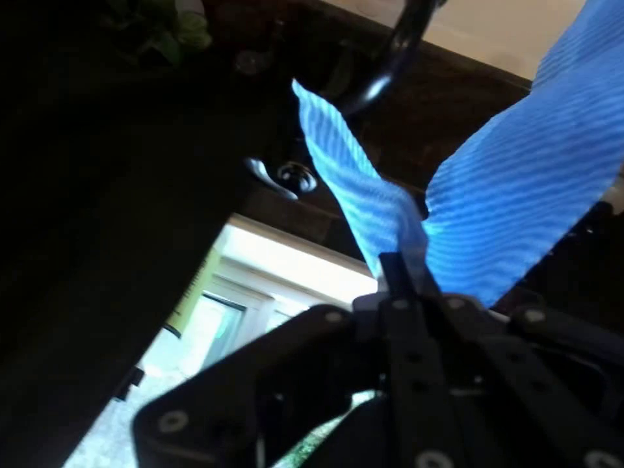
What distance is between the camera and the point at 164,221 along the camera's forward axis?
542 millimetres

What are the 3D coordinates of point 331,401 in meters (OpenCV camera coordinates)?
(0.005, 0.043, 0.123)

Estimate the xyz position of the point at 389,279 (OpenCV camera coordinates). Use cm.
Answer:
(2.4, 1.4, 14.6)

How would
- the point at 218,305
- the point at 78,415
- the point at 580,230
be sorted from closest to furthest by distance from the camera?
the point at 78,415 → the point at 580,230 → the point at 218,305

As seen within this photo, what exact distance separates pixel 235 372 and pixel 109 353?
0.429 metres

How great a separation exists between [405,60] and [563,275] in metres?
0.390

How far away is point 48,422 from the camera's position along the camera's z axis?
43.7 centimetres

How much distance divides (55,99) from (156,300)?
0.900ft

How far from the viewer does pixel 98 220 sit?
52.9cm

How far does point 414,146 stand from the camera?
28.31 inches

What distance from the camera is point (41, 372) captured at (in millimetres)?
451

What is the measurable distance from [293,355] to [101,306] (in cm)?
44.4

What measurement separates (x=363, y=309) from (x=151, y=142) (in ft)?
1.676

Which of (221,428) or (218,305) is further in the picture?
(218,305)

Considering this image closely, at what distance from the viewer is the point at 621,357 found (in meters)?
0.104

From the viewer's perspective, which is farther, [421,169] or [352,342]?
[421,169]

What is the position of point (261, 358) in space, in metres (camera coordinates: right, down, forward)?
(-0.011, 0.027, 0.103)

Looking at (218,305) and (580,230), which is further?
(218,305)

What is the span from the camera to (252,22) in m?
0.665

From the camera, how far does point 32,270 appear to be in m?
0.496

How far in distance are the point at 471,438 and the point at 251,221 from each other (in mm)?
501

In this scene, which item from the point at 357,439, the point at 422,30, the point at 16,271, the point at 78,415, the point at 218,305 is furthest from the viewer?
the point at 218,305

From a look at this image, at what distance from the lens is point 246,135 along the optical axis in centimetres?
60.9
